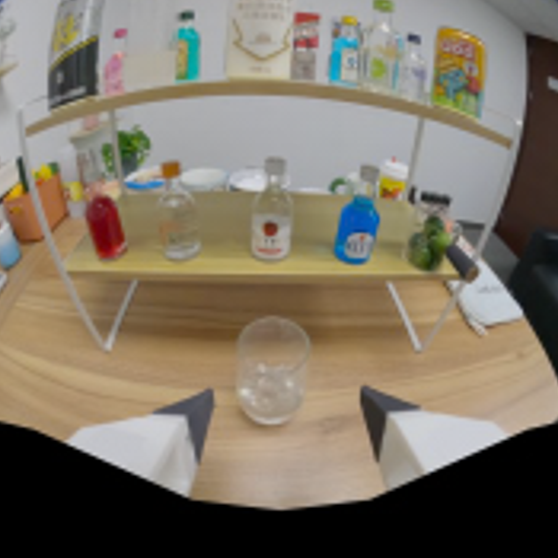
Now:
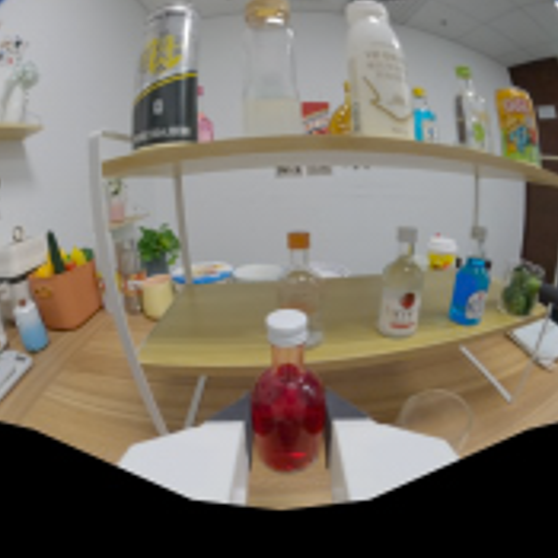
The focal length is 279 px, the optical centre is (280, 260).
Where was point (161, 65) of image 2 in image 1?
[62, 43]
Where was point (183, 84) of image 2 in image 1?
[84, 51]
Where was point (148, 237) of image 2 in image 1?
[120, 139]
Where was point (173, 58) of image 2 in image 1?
[72, 34]
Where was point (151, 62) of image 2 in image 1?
[57, 40]
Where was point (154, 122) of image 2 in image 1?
[58, 89]
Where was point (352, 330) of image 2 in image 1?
[231, 247]
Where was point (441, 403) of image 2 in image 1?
[293, 333]
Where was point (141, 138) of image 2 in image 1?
[52, 103]
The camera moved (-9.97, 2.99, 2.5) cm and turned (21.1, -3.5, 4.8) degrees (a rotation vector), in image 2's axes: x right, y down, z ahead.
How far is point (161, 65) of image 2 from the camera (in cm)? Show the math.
In image 1: (62, 43)
Lens distortion: too large to triangulate
Depth by eye ≈ 15.6 cm
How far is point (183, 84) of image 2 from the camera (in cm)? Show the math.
In image 1: (84, 51)
Lens distortion: too large to triangulate
Depth by eye ≈ 17.0 cm
